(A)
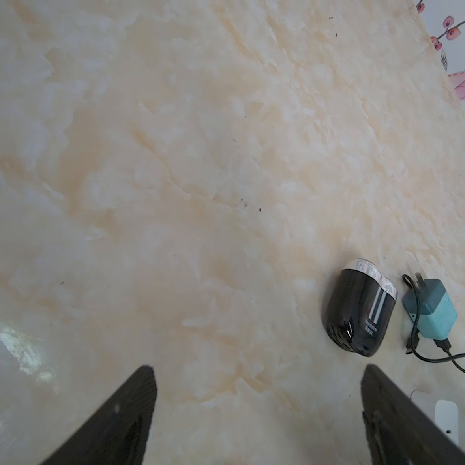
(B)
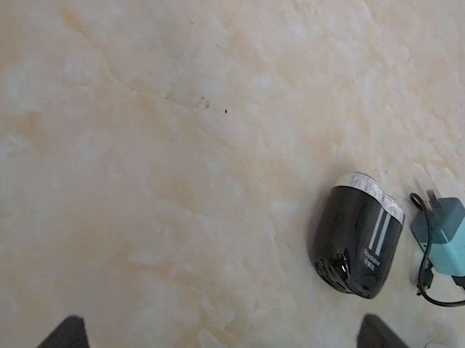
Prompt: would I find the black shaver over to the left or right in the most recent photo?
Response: right

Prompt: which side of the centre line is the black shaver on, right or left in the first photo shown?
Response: right

